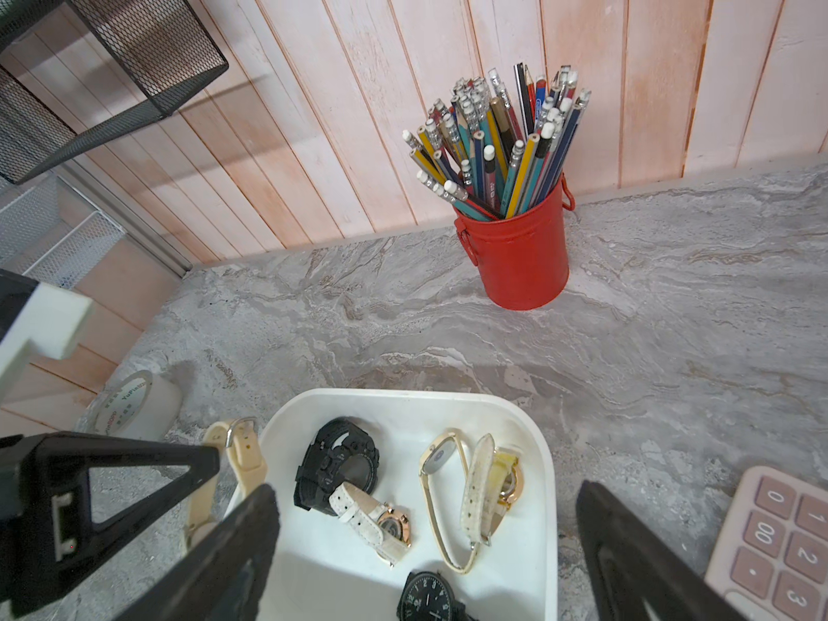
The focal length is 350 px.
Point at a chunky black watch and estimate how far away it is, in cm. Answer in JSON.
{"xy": [343, 456], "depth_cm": 28.8}
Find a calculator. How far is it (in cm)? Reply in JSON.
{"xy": [809, 559], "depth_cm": 18.5}
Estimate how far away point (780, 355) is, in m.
0.26
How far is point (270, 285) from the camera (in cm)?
59.2
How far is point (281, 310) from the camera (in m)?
0.54
